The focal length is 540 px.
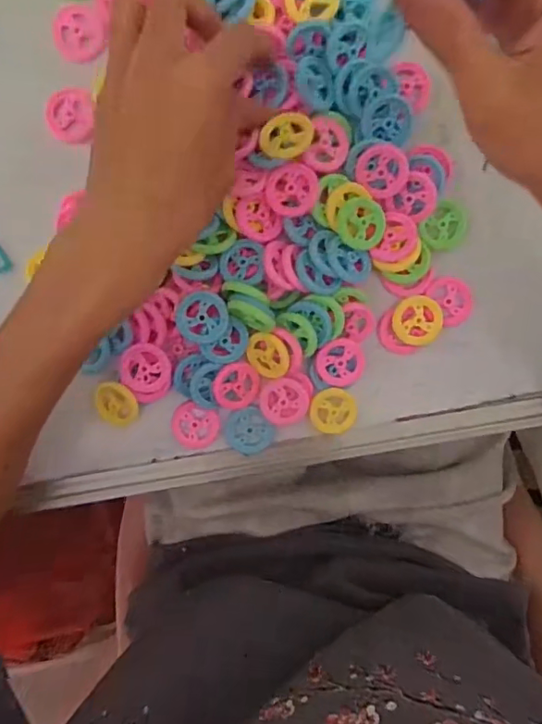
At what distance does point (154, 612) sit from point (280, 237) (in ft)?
1.02

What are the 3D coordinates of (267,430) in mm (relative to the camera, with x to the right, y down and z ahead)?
(-2, 43, 337)

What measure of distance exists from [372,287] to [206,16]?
0.556 feet

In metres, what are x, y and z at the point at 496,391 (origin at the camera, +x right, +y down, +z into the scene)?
(0.143, 0.018, 0.343)

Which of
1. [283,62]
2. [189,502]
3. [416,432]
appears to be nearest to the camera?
[283,62]

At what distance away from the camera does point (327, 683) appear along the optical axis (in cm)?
29.7

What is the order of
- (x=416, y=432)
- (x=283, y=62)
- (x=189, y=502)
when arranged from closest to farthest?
(x=283, y=62) → (x=416, y=432) → (x=189, y=502)

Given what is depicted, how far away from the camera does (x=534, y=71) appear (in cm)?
20.7

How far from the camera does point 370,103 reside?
0.31 m

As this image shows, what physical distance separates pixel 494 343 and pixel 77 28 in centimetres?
31.3

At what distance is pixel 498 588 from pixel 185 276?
41.2 centimetres

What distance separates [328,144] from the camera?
0.31 m

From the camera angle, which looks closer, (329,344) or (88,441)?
(329,344)

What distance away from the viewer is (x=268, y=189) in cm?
30.7

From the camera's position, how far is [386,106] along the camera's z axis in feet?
1.01

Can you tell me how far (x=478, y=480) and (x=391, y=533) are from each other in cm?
8.5

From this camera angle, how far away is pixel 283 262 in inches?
12.22

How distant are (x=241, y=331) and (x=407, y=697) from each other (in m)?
0.21

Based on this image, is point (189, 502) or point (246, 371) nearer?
point (246, 371)

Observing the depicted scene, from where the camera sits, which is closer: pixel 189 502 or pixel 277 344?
pixel 277 344

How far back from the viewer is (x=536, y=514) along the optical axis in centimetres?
50.3

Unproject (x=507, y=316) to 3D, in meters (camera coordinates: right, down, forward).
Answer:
(0.148, -0.029, 0.339)

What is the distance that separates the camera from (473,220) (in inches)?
13.03
